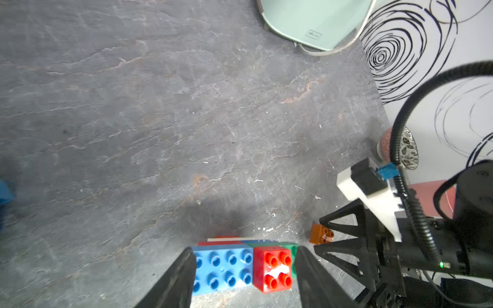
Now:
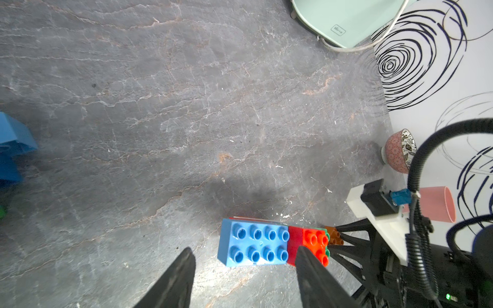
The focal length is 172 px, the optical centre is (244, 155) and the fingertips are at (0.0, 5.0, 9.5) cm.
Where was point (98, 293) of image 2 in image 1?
out of view
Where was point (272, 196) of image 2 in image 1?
[253, 211]
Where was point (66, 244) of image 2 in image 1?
[44, 283]
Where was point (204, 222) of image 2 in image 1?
[180, 246]
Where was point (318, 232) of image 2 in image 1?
[281, 253]
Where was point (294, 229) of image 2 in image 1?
[258, 251]
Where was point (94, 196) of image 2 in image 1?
[69, 234]
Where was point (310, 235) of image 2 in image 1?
[270, 257]
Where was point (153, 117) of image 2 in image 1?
[124, 151]
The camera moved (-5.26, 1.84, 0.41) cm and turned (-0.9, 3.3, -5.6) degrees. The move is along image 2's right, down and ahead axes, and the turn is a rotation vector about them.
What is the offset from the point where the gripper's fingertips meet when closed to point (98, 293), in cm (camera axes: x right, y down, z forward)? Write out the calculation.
In image 1: out of view, so can't triangulate
Depth by eye ≈ 14.7 cm
Right of the camera ≈ -12.5 cm
Down from the camera ≈ 11.0 cm
Offset = (right, down, depth) - fingertips = (-12.5, 11.0, 14.7) - (0.0, 5.0, 9.5) = (-12.5, 6.0, 5.2) cm
Between the fingers? no
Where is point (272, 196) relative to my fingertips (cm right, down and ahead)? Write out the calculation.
In image 1: (253, 211)
Lens distortion: small
Without the rotation = (253, 211) rotated by (0.9, -3.3, 5.6) degrees = (238, 208)
Disparity in x = 238 - 272 = -34 px
Pixels from centre = 238 - 244 = -6 px
Depth = (focal length × move right - pixels from centre × move ahead) / disparity = (172 × (-5.26) - (-6) × 0.41) / (-34) = (-904.72 - (-2.46)) / (-34) = -902.26 / (-34) = 26.5 cm
Right of the camera ≈ 4.4 cm
Down from the camera ≈ 5.8 cm
Offset = (right, down, depth) - fingertips = (4.4, 5.8, 26.5) - (0.0, 5.0, 9.5) = (4.4, 0.8, 17.0) cm
Between the fingers? no
